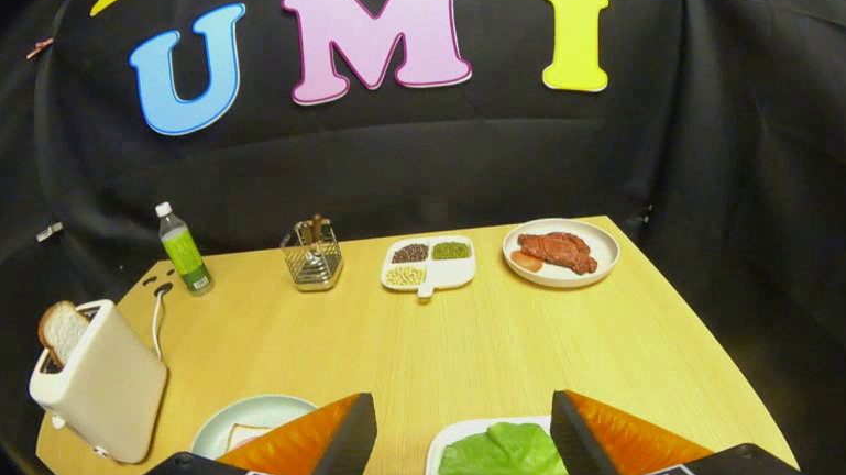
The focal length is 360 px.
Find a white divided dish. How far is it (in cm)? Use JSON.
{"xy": [449, 273], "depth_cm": 59.1}
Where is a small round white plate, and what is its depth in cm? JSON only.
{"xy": [551, 275], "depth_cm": 57.3}
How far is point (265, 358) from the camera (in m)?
0.443
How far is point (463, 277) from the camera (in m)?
0.581
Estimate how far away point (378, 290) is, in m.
0.585
